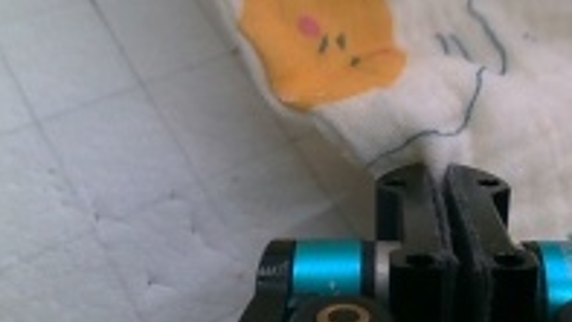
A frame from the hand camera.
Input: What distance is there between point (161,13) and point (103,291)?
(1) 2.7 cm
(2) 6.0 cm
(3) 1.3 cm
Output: 2
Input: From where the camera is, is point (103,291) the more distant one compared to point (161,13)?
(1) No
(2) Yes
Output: 1
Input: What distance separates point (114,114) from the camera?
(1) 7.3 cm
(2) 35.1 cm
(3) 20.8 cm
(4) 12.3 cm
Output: 4
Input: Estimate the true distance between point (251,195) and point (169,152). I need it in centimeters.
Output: 1.7 cm.
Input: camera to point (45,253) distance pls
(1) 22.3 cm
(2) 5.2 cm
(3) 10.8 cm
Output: 3
